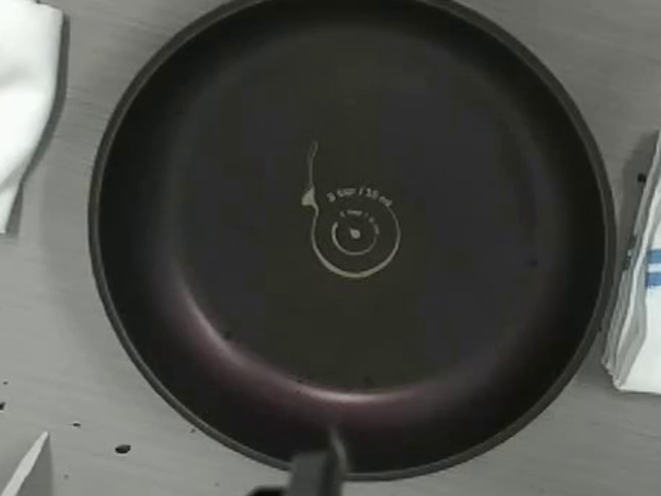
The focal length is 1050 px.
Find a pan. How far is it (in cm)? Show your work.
Pixel: (352, 225)
Edge pixels: (155, 55), (547, 402)
Apparent span = √((547 - 155)² + (402 - 55)²) = 524 px
Actual span ≈ 29.9 cm
Distance from the camera = focal length · actual span / apparent span = 1050 · 29.9 / 524 = 59.9 cm
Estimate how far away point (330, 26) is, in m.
0.595
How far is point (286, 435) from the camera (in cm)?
67.9
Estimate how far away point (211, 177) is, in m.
0.637
